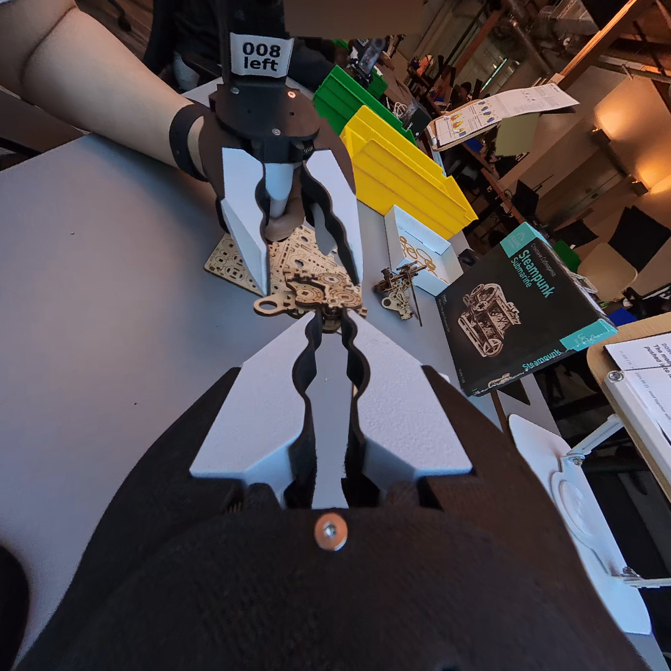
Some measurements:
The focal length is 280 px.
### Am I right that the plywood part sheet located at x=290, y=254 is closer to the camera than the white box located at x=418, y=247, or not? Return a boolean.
true

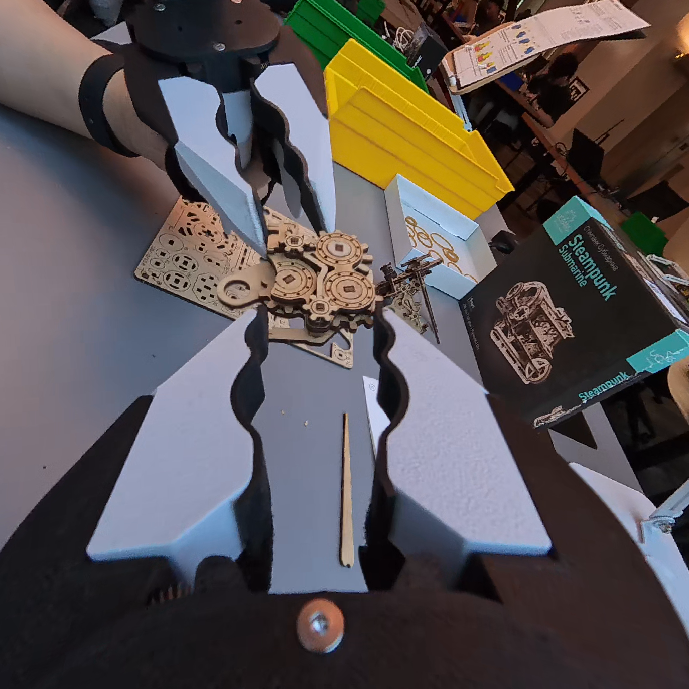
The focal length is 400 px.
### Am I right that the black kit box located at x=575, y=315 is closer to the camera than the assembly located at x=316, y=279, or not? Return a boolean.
false

